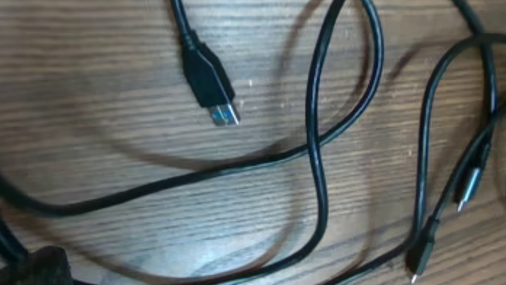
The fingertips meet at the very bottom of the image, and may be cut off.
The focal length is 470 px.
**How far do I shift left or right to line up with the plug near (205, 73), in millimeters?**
left by 45 millimeters

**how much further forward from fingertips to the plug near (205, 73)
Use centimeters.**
12.6 centimeters

